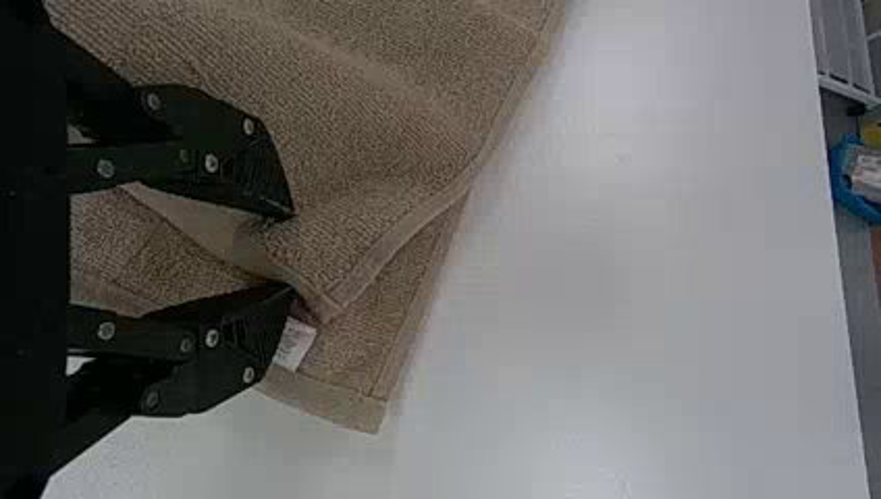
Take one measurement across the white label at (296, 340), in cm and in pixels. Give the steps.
Real size ≈ 2.1 cm
Edges: (286, 369), (303, 322)
Size in pixels = √((303 - 286)² + (369 - 322)²) = 50 px
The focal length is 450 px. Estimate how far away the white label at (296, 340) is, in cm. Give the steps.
Distance = focal length × real size / size in pixels = 450 × 2.1 / 50 = 18.9 cm
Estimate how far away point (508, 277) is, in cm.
24.4
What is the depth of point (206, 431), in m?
0.186
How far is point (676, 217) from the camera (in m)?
0.291
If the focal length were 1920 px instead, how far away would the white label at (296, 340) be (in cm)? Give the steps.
Distance = focal length × real size / size in pixels = 1920 × 2.1 / 50 = 80.6 cm
